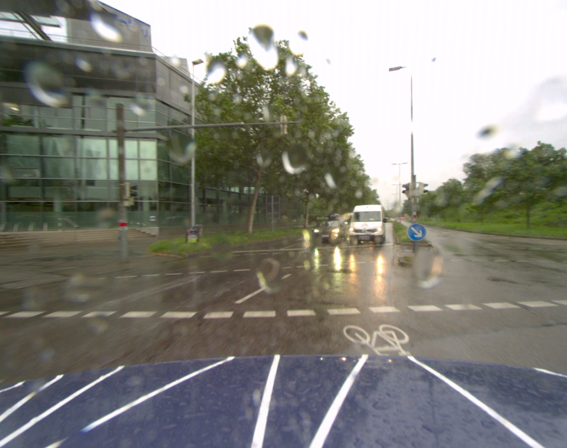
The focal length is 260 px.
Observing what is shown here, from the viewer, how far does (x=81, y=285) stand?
7384 mm

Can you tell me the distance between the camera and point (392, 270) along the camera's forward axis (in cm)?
861

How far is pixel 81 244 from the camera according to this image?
702 inches

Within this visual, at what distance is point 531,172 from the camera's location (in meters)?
24.7

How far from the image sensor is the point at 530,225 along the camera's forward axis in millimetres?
26969

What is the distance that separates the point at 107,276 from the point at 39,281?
173cm

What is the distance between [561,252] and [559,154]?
18.6m

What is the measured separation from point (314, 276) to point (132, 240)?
60.6 ft

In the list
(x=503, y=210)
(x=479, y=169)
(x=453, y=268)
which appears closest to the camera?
(x=453, y=268)

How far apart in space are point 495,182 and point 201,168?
1243 inches

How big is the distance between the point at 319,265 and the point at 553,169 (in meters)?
27.6

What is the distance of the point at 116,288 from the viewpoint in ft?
22.6

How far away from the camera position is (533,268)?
29.1 feet

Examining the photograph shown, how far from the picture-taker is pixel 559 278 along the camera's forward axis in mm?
7440

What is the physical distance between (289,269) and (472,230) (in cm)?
3120

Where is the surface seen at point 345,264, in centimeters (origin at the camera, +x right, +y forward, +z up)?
(234, 986, -153)

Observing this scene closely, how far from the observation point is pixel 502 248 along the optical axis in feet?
46.1

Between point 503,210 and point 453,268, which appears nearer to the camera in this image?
point 453,268

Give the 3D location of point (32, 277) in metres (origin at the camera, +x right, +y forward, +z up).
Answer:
(-8.01, 8.10, -1.71)

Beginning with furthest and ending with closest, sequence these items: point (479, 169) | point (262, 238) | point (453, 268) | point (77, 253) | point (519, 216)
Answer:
point (479, 169), point (519, 216), point (262, 238), point (77, 253), point (453, 268)

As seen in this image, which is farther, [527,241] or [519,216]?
[519,216]

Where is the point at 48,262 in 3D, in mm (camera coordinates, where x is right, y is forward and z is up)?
(-9842, 10662, -1620)

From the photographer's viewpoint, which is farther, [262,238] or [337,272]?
[262,238]
